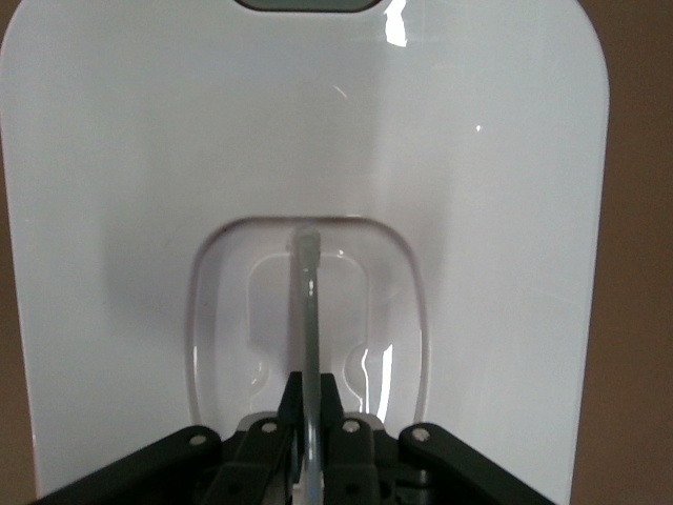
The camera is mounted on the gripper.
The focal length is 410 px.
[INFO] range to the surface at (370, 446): 10.8 cm
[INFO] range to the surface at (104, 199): 16.0 cm
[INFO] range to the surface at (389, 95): 15.1 cm
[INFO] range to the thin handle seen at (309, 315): 16.3 cm
